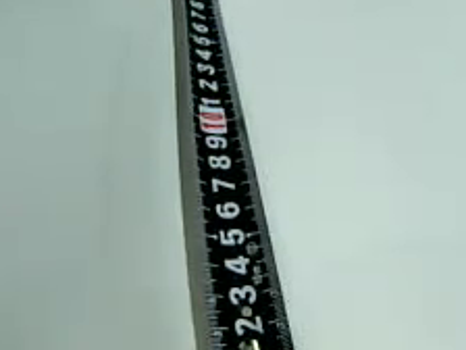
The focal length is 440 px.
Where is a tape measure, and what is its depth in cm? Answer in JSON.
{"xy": [229, 255], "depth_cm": 14.2}
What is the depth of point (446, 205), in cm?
16.8
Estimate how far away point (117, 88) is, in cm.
19.1
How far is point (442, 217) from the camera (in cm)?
16.5
